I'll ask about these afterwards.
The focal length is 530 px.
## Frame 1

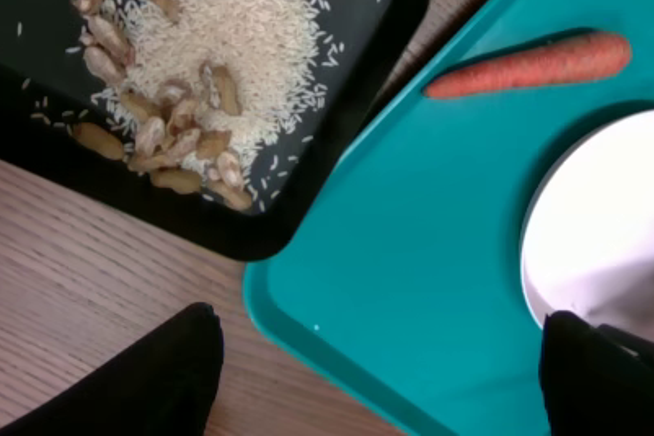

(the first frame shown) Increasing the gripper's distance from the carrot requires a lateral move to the left.
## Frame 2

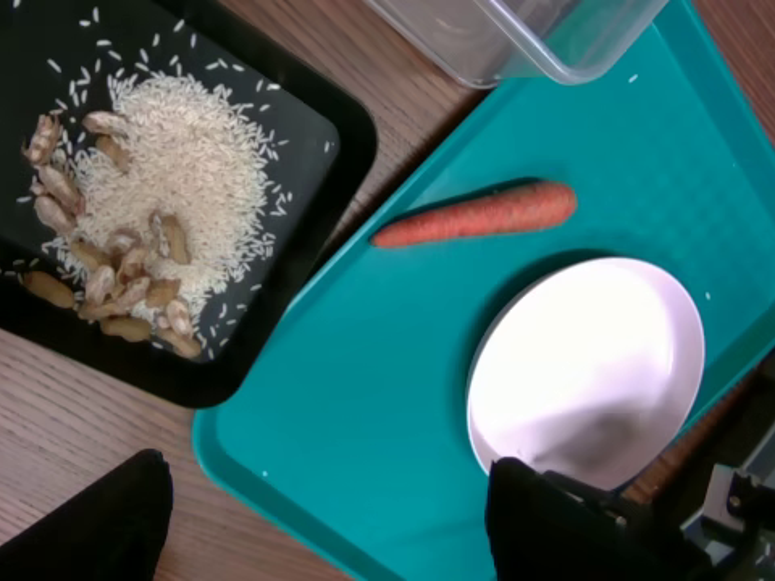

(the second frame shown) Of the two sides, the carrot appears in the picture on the right.
